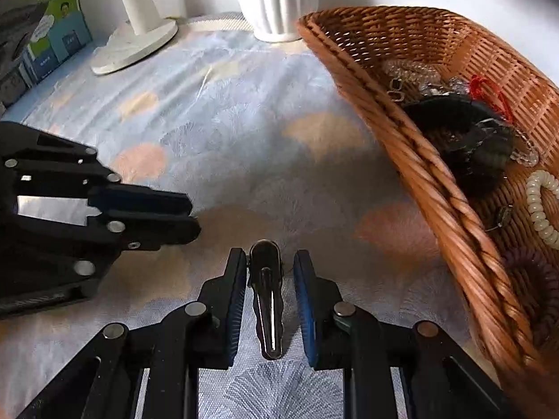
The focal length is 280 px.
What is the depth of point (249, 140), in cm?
19.7
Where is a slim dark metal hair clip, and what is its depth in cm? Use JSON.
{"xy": [267, 305], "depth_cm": 11.2}
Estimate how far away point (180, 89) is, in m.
0.258
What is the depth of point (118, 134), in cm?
22.6
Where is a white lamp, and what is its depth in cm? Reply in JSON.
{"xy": [134, 42], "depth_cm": 35.4}
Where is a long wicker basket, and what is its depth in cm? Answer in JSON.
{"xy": [441, 202], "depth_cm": 7.7}
